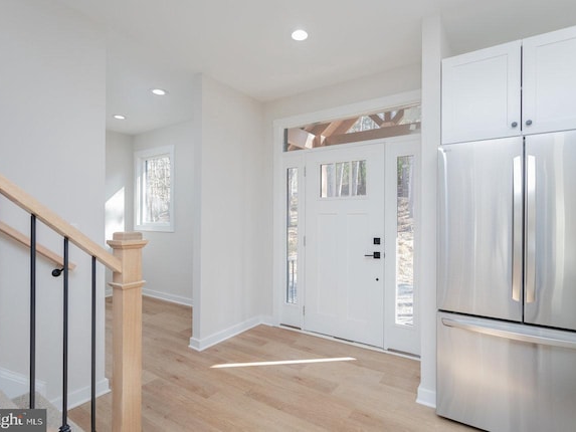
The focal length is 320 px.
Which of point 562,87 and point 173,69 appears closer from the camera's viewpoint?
point 562,87

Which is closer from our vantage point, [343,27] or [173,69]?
[343,27]

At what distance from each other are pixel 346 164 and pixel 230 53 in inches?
60.1

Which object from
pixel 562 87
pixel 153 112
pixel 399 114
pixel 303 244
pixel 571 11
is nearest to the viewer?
pixel 562 87

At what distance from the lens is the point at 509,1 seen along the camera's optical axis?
2.05 metres

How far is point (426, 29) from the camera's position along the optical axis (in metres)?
2.24

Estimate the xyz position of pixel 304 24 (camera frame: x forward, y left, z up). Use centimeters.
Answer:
(239, -12, 144)

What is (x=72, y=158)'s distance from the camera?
7.29ft

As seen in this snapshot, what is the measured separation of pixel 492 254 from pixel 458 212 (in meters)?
0.32

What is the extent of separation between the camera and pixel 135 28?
2.48 meters

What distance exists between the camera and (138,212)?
5466mm

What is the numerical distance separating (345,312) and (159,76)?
3.13 meters

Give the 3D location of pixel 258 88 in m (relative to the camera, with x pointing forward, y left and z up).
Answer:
(3.55, 0.32, 1.42)

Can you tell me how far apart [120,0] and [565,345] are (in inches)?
135

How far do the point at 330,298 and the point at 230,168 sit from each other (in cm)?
181

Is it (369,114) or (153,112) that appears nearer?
(369,114)

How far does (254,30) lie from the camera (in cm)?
247

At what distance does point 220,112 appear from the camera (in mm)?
3413

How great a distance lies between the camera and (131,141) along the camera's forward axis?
553 centimetres

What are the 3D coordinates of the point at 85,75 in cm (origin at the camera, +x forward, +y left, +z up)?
(229, 142, 99)

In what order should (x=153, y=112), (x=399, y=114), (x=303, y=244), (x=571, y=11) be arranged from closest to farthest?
(x=571, y=11)
(x=399, y=114)
(x=303, y=244)
(x=153, y=112)

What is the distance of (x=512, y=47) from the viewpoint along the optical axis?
6.29 feet

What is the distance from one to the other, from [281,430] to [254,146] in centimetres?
290
